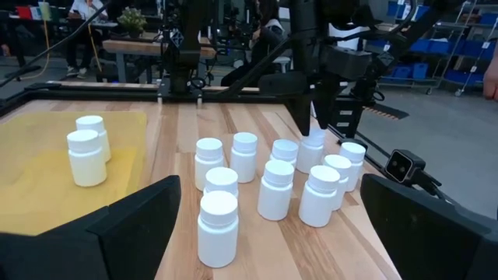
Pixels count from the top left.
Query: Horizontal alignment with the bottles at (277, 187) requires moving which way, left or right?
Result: Right.
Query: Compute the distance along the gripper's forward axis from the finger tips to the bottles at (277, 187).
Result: 0.169 meters.
